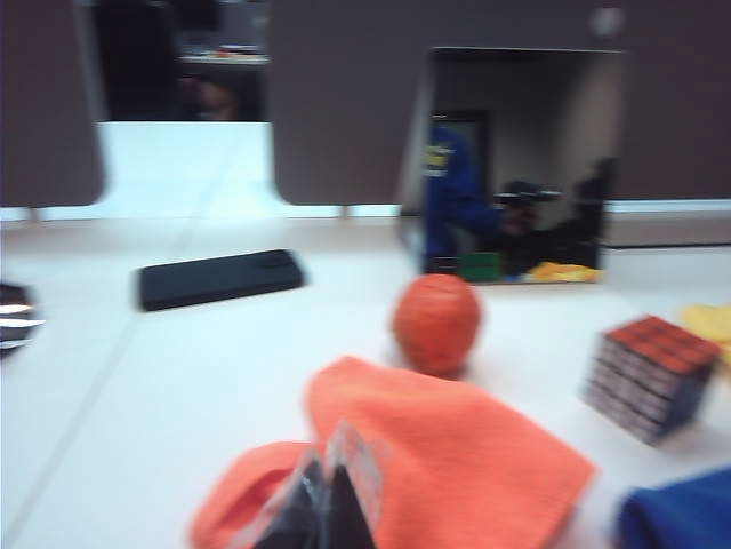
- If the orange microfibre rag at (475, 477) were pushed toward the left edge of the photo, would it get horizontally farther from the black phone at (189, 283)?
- No
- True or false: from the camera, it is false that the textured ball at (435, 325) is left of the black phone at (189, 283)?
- True
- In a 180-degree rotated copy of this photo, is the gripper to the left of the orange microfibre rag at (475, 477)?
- No
